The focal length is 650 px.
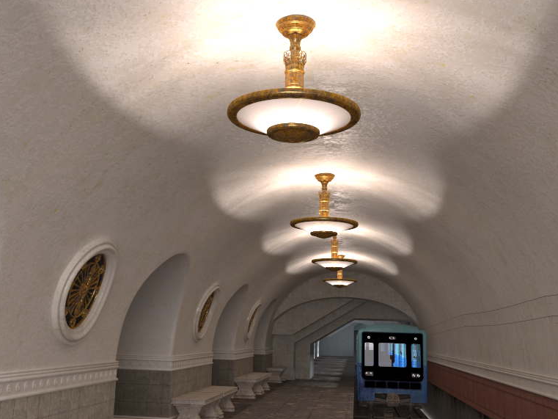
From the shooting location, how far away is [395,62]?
5500mm

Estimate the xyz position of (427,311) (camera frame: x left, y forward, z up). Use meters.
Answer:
(-4.39, 19.37, -3.02)

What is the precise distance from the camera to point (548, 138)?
526 cm

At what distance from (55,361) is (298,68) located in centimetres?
420

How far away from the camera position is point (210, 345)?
1429cm

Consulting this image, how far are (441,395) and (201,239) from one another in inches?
462

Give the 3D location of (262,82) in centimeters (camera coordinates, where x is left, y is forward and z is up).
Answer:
(16, 614, 120)

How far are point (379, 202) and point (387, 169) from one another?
226 cm

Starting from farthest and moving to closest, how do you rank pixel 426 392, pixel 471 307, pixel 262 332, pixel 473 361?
pixel 262 332 > pixel 426 392 > pixel 473 361 > pixel 471 307

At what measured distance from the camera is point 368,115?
22.9ft

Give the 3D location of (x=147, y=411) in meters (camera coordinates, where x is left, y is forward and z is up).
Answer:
(2.28, 11.20, -3.49)

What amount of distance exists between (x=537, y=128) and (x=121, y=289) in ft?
17.9

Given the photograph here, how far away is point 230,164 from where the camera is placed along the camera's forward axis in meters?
8.25

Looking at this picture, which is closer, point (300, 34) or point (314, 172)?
point (300, 34)

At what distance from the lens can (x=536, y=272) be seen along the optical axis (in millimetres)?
7722

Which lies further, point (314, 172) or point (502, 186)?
point (314, 172)

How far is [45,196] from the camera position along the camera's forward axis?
569 centimetres

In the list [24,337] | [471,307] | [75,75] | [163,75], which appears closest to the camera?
[75,75]

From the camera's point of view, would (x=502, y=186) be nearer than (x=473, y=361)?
Yes

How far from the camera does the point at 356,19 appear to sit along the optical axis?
492 cm

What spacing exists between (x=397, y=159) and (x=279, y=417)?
717 cm

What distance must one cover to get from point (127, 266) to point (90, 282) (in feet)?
3.13

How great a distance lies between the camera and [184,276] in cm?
1103
